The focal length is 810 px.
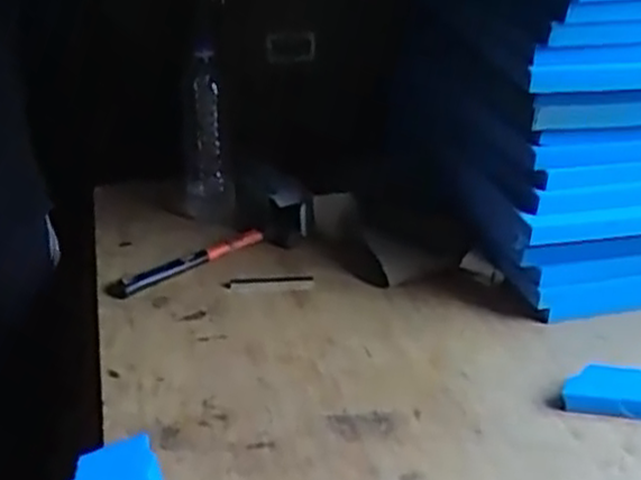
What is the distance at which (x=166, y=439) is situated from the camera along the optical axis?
0.834m

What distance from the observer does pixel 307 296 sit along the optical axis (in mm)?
1075

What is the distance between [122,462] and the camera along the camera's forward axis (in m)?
0.765

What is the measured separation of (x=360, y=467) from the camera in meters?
0.803

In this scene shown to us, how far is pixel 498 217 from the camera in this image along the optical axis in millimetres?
1036

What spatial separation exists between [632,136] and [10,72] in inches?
32.15

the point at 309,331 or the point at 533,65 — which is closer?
the point at 533,65

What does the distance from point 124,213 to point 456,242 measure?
54.3 centimetres

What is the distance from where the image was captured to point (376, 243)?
1154mm

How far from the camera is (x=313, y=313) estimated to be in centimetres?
107.3

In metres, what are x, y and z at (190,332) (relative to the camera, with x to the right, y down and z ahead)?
(-0.164, 0.116, 1.008)

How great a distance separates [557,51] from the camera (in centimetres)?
87.4

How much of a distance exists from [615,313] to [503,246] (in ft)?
0.600

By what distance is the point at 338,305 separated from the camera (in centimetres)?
106.9

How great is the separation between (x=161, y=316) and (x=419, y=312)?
33.8 cm

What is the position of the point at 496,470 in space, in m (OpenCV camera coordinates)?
(0.173, 0.227, 0.800)

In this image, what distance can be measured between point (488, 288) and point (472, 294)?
24 mm

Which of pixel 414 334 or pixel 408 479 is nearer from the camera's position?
pixel 408 479

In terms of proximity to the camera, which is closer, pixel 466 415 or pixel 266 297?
pixel 466 415

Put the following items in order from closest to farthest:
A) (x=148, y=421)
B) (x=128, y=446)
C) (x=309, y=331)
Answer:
(x=128, y=446), (x=148, y=421), (x=309, y=331)

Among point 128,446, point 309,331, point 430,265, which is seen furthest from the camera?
point 430,265

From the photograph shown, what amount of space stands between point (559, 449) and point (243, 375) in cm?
35.9

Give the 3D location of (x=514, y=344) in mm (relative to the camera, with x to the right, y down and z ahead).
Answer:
(236, 128, 993)
